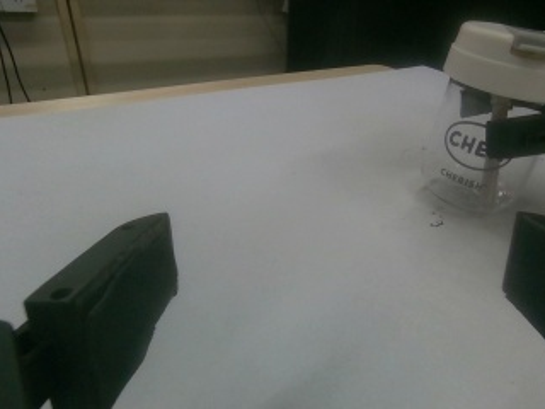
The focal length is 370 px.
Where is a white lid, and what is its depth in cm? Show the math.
Location: (530, 65)
Edge pixels: (517, 97), (528, 32)
Size in the image = √((528 - 517)² + (97 - 32)²) = 66 px
Real size ≈ 3.4 cm
Distance = focal length · real size / size in the image = 370 · 3.4 / 66 = 19.1 cm
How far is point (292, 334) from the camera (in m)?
0.173
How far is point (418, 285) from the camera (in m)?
0.209
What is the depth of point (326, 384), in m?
0.155
